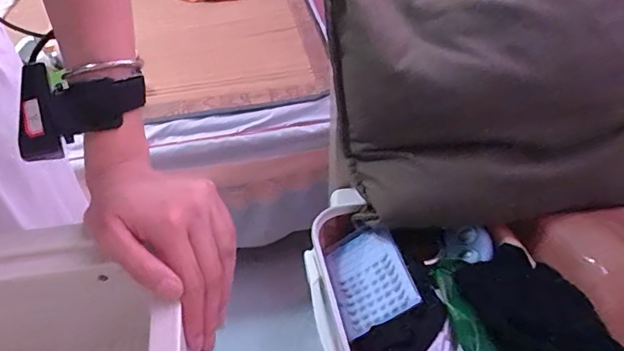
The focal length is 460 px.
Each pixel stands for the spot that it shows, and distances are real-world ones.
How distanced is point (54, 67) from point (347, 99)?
55.7 cm

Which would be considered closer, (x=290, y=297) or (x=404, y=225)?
(x=404, y=225)

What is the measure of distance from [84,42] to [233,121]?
536mm

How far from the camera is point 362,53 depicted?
54.0 cm

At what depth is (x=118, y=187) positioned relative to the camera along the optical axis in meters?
0.30

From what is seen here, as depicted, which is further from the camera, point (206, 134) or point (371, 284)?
point (206, 134)

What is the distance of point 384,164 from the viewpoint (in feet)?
1.90

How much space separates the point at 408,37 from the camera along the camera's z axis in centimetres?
53.9

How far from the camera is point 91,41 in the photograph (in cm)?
30.1

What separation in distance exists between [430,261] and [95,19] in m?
0.49

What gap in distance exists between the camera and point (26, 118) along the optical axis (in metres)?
0.31

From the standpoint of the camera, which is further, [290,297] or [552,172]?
[290,297]

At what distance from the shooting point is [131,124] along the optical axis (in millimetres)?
330

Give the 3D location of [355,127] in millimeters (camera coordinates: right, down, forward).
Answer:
(52, -60, 582)

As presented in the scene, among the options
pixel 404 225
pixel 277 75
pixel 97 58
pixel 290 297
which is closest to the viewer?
pixel 97 58

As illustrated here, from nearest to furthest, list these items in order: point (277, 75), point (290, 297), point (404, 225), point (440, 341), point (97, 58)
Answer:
1. point (97, 58)
2. point (440, 341)
3. point (404, 225)
4. point (277, 75)
5. point (290, 297)

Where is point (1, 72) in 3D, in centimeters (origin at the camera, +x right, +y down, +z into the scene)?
(-31.4, -10.4, 43.2)

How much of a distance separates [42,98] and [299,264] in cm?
78.5

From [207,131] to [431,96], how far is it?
0.44 metres

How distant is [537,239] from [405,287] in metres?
0.18

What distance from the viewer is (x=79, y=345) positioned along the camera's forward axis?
38.2 cm

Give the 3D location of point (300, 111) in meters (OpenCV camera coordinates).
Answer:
(-0.024, -0.116, 0.834)

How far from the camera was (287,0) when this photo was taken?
1.15 meters
